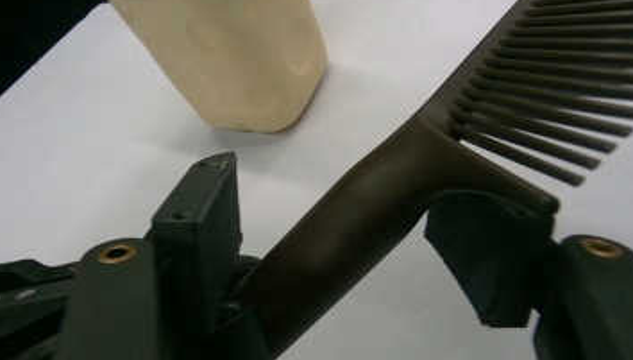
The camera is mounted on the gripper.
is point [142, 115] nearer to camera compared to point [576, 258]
nope
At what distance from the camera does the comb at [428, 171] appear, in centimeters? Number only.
7.0
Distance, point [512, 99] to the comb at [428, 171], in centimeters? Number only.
2.4
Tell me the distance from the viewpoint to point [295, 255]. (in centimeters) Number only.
8.1
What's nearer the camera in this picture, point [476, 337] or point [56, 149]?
point [476, 337]
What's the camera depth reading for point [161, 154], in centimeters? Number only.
28.9
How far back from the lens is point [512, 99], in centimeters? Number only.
7.7
